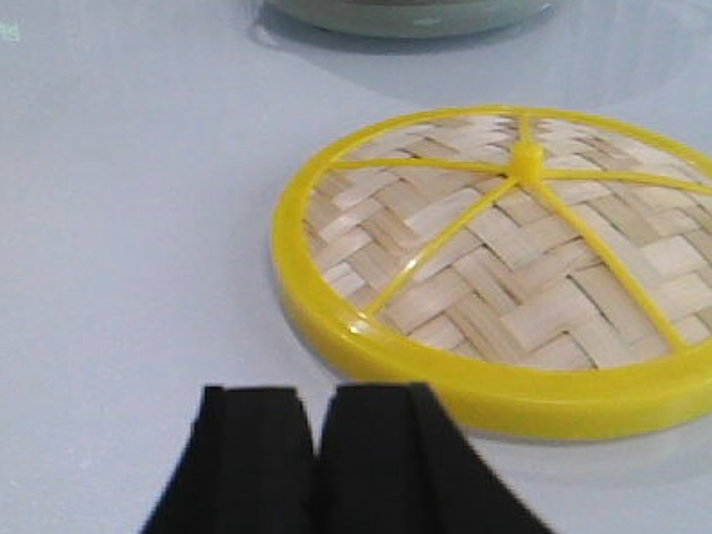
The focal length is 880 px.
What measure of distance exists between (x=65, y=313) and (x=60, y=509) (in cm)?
10.3

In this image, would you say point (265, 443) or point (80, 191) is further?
point (80, 191)

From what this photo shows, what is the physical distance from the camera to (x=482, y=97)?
0.536 metres

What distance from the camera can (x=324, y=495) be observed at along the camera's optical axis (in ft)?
0.315

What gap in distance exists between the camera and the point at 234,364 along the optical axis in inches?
13.71

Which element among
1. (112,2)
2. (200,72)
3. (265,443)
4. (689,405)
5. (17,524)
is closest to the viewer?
(265,443)

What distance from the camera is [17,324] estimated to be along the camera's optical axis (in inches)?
14.39

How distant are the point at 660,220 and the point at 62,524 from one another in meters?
0.255

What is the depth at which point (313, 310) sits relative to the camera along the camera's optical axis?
1.138 feet

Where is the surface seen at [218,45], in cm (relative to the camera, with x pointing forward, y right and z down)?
(60.1, -9.5, -15.3)

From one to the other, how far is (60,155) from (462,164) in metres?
0.229

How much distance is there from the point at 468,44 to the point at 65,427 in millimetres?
394

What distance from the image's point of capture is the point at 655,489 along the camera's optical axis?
304mm

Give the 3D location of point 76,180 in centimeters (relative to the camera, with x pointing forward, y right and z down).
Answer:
(45.8, -14.7, -4.5)

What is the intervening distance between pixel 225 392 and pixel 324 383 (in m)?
0.229

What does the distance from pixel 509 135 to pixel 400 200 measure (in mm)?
79

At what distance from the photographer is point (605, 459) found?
313 millimetres

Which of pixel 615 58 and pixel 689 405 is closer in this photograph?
pixel 689 405

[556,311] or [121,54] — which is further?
[121,54]

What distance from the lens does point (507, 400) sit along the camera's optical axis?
1.013 ft

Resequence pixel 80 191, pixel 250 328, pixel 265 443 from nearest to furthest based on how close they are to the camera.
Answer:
pixel 265 443 → pixel 250 328 → pixel 80 191

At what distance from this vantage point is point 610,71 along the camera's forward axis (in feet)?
1.850

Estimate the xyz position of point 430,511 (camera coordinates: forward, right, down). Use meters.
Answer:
(0.089, 0.007, 0.024)
